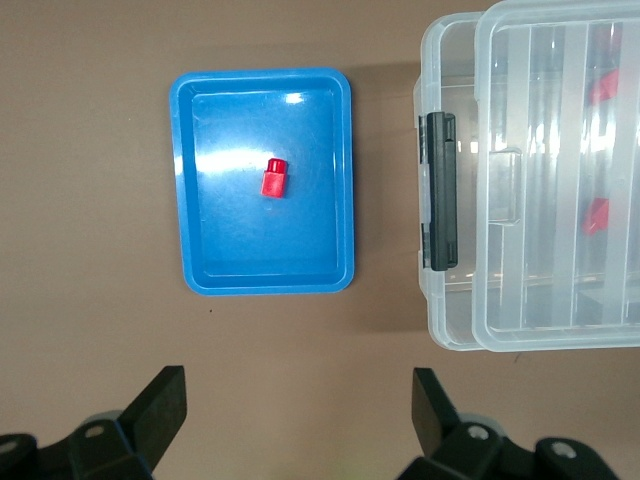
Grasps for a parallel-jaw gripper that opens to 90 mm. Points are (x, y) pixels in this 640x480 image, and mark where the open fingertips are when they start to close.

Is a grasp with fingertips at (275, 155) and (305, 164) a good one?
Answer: No

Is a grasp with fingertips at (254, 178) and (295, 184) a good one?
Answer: Yes

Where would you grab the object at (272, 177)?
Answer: [[258, 175], [292, 180]]

